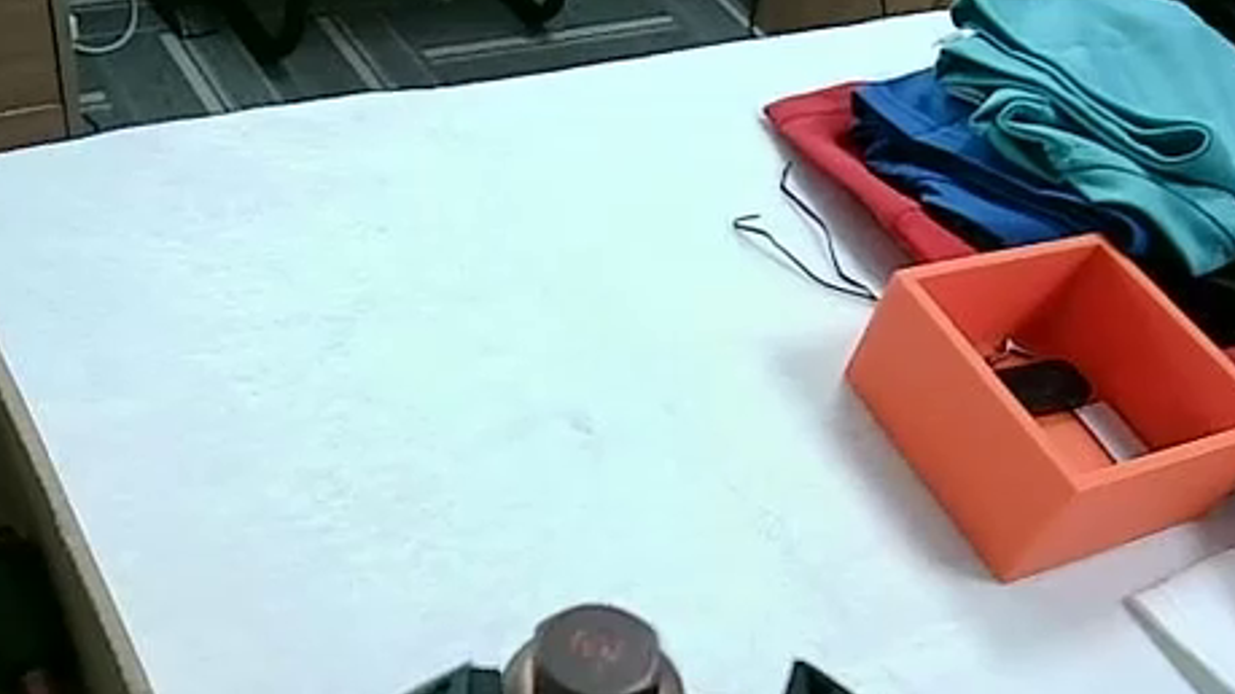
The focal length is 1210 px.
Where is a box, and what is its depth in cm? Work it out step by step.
Pixel: (1029, 485)
Opposite edges: (915, 266), (1167, 523)
Apparent size = √((1167 − 915)² + (523 − 266)²) = 360 px
Physical size ≈ 12.6 cm
Depth = focal length × physical size ÷ apparent size = 1210 × 12.6 ÷ 360 = 42.4 cm
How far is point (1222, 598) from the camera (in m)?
0.42
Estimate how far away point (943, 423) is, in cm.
42.6
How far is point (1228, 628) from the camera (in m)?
0.41
